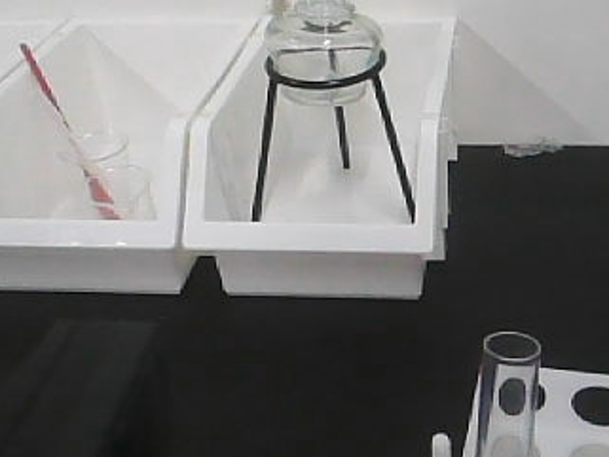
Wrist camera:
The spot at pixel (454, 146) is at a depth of 74.9 centimeters.
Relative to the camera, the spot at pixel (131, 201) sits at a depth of 71.2 centimeters.
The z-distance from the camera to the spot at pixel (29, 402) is 10.0 centimeters.
